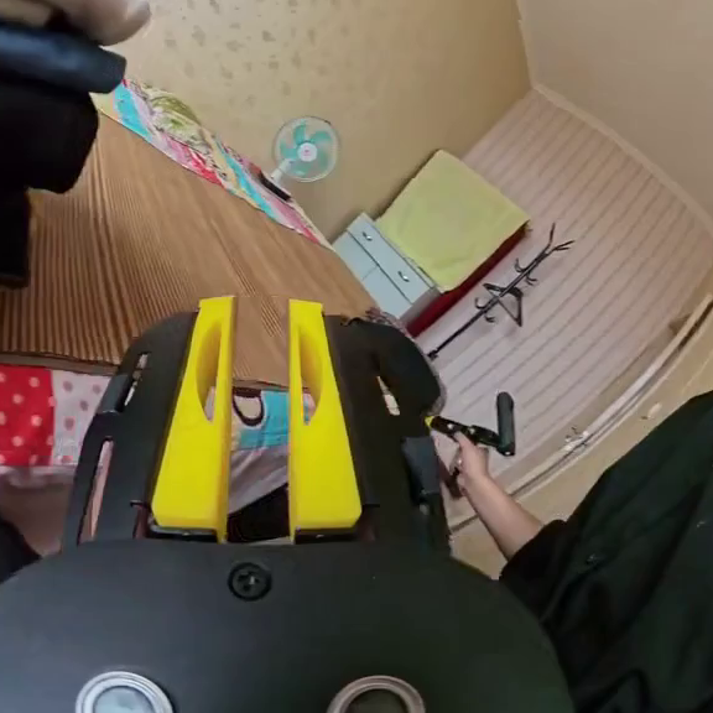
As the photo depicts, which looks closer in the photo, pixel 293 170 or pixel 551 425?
pixel 293 170

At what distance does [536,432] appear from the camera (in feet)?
10.896

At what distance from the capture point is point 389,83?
243.2 centimetres

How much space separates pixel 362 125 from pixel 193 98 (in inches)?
60.09

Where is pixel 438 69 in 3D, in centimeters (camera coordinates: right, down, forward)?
(93.7, -256.4, 255.8)

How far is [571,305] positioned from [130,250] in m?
3.699

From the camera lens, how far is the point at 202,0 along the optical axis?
1.177 m

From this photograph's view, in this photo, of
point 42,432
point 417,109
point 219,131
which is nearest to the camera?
point 42,432

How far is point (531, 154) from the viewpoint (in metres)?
3.307

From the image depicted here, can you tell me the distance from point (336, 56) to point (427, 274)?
6.973 ft

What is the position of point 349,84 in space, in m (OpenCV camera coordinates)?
(0.064, -2.119, 2.254)

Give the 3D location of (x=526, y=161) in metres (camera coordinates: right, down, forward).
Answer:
(2.005, -2.025, 3.331)

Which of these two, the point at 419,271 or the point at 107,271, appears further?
the point at 419,271

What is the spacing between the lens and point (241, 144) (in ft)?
7.091

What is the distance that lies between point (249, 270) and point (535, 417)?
10.745ft

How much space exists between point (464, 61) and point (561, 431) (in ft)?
12.021

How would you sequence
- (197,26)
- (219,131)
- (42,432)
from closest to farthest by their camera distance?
(42,432) < (197,26) < (219,131)

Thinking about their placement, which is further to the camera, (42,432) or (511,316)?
(511,316)

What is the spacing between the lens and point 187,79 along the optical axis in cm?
153.9

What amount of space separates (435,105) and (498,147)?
1018mm

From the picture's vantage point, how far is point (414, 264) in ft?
10.939

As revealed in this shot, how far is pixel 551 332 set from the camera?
327.6cm

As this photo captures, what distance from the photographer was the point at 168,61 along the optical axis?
4.501 ft
